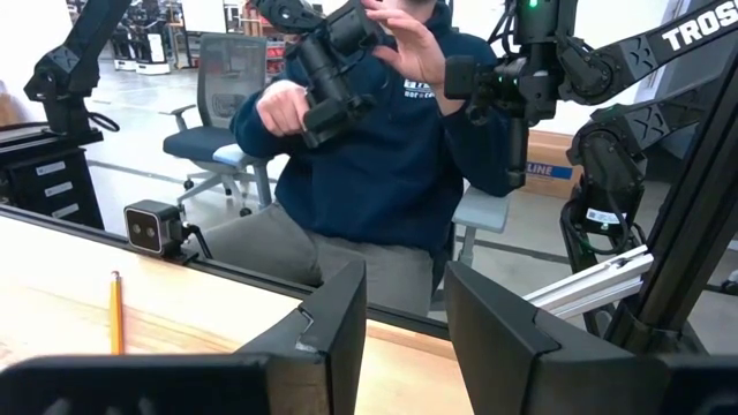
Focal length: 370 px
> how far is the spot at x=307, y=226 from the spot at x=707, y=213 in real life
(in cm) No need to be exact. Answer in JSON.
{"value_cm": 51}
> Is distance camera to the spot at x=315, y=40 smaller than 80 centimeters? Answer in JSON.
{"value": true}
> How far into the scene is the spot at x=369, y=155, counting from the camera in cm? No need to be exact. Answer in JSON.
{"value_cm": 57}
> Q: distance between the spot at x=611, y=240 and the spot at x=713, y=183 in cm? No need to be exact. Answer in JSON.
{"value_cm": 23}
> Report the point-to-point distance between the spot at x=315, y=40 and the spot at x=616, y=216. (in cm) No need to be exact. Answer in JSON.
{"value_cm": 37}
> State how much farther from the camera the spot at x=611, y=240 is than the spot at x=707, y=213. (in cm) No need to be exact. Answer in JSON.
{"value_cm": 21}
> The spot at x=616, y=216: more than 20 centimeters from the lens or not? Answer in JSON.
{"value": true}
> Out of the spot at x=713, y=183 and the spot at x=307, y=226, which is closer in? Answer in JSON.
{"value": "spot at x=713, y=183"}
